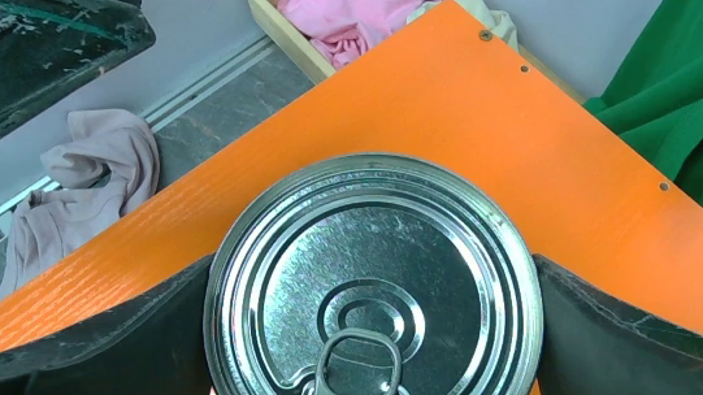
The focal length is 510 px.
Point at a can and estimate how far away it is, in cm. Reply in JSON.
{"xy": [373, 305], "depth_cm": 11.9}
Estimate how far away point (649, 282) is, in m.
0.246
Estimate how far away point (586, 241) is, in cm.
25.4
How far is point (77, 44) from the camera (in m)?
0.150
